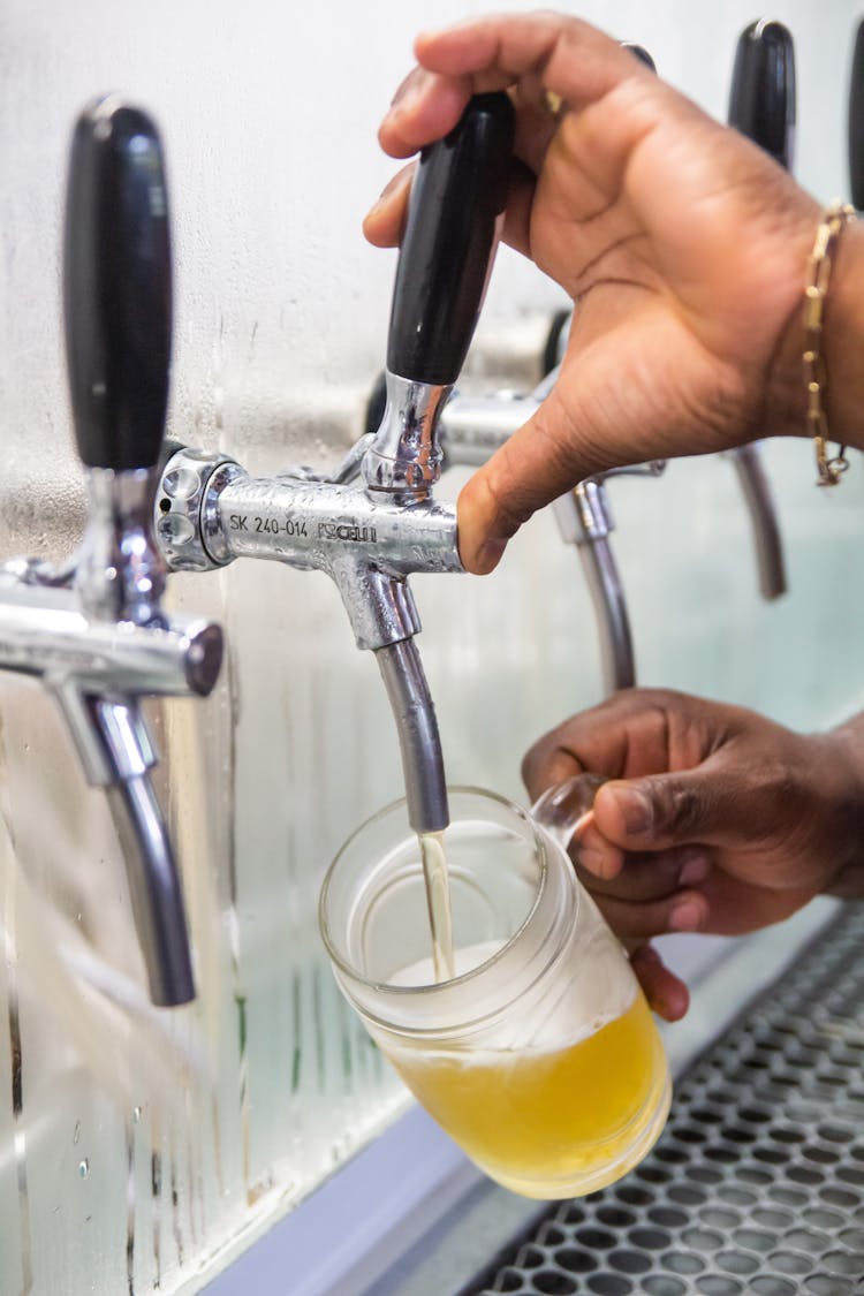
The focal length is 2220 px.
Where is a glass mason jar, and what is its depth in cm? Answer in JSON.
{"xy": [507, 997], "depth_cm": 62.4}
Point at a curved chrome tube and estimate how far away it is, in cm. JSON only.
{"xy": [146, 859], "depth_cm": 53.2}
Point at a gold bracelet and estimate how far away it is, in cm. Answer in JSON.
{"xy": [813, 342], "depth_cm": 57.9}
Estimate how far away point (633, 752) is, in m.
0.82
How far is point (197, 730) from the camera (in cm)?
72.9
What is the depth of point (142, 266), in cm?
50.9
